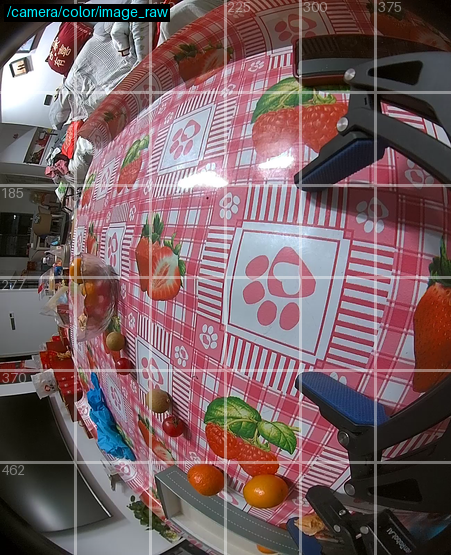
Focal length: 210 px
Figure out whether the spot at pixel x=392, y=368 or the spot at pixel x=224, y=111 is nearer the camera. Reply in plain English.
In this photo, of the spot at pixel x=224, y=111 and the spot at pixel x=392, y=368, the one closer to the camera is the spot at pixel x=392, y=368.
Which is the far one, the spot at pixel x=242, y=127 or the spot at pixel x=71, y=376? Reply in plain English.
Of the spot at pixel x=242, y=127 and the spot at pixel x=71, y=376, the one with the larger depth is the spot at pixel x=71, y=376.
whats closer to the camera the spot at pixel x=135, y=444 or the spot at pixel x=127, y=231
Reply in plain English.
Weighing the spot at pixel x=135, y=444 against the spot at pixel x=127, y=231 for camera distance, the nearer is the spot at pixel x=127, y=231.
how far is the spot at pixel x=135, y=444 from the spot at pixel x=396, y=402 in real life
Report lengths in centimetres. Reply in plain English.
A straight line from the spot at pixel x=396, y=402 to the spot at pixel x=135, y=444 would be 40 centimetres long.
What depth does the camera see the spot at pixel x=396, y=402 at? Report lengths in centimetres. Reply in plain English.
The spot at pixel x=396, y=402 appears at a camera distance of 8 centimetres.
